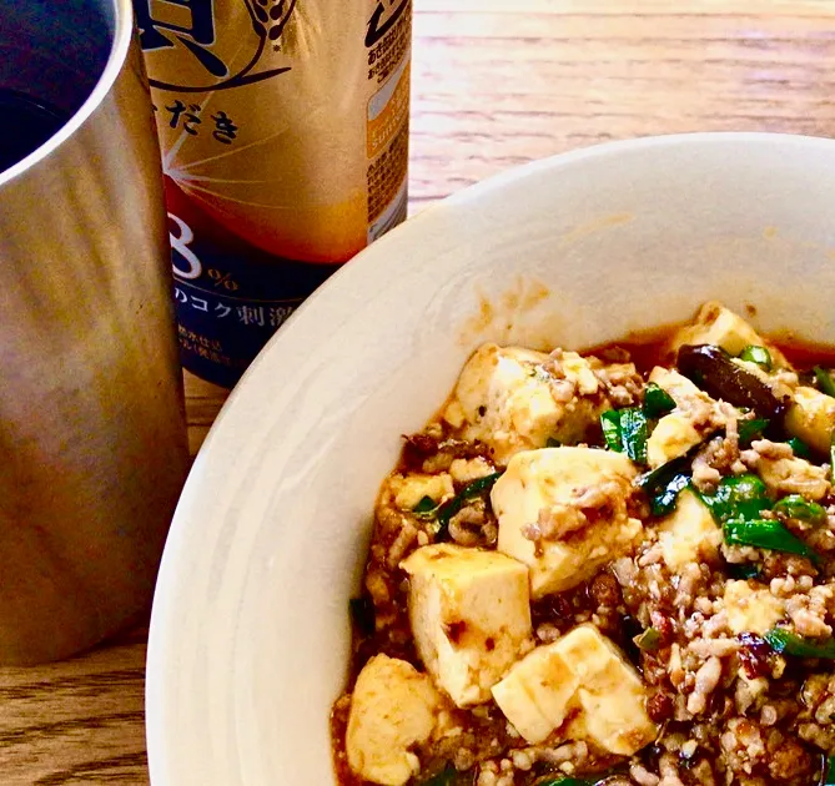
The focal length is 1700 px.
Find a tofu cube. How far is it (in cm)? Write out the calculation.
Position in the image: (522, 401)
Opposite edges: (448, 402), (607, 401)
Size in the image = √((607 - 448)² + (402 - 401)²) = 159 px
Physical size ≈ 2.9 cm
Depth = focal length × physical size / size in the image = 1700 × 2.9 / 159 = 31.0 cm
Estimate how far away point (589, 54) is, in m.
0.402
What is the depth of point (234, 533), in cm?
27.6
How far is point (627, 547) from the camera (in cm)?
29.2
